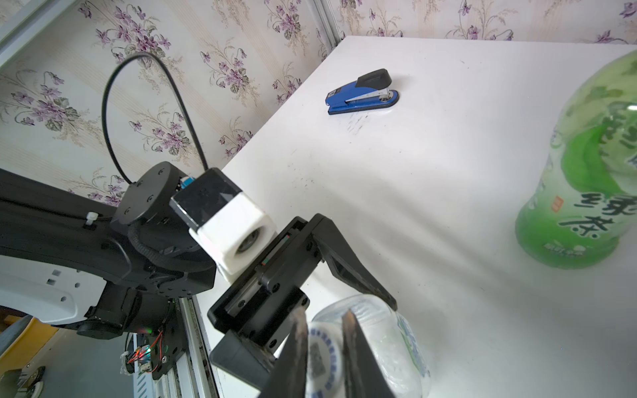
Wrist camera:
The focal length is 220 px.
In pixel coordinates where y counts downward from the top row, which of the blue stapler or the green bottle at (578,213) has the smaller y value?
the blue stapler
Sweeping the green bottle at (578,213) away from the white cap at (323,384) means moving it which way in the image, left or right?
right
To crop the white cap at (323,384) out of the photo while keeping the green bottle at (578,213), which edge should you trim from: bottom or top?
bottom
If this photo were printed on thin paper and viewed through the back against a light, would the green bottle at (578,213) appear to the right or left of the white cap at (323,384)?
left
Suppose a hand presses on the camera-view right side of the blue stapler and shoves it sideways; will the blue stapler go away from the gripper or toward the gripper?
toward the gripper
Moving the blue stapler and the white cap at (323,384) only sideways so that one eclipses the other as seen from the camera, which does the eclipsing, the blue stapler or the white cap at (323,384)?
the white cap
